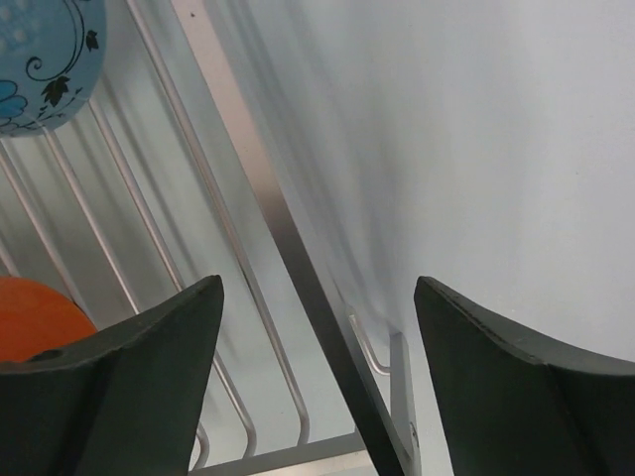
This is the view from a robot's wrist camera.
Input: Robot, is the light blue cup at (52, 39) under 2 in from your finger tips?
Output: no
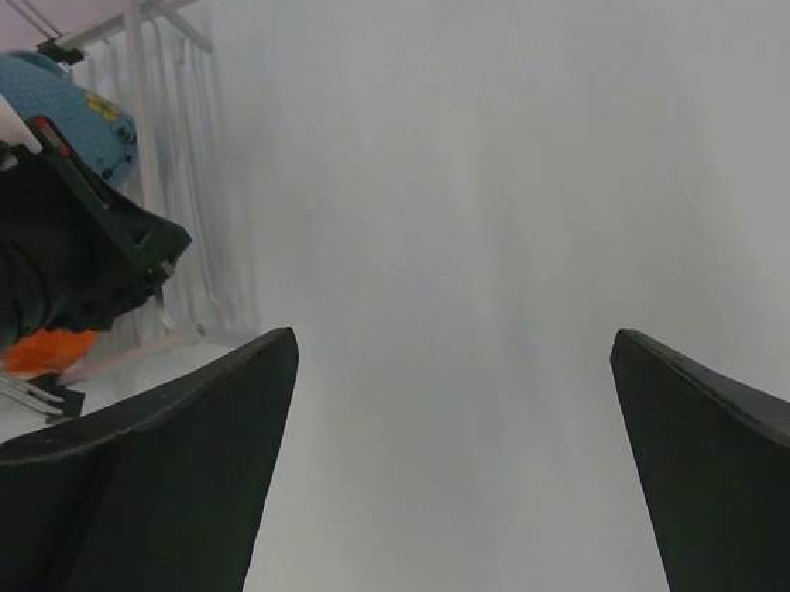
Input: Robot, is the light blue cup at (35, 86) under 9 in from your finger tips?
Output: no
